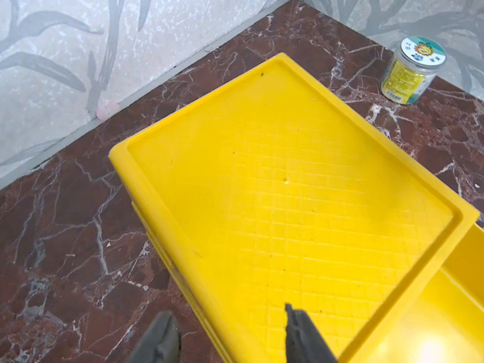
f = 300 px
the yellow plastic drawer housing at (287,207) ahead of fingertips along the gripper's axis	10.9 centimeters.
lateral gap from the jaws to the yellow plastic drawer housing at (287,207)	Right by 4.0 centimeters.
